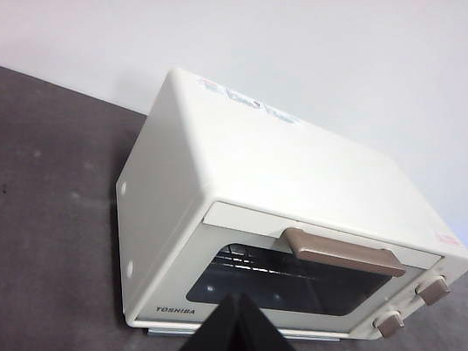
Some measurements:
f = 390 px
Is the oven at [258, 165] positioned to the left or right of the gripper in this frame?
Right
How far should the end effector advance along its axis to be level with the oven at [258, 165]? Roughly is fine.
24 centimeters
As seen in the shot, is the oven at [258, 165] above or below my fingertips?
Above
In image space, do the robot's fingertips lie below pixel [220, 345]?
No
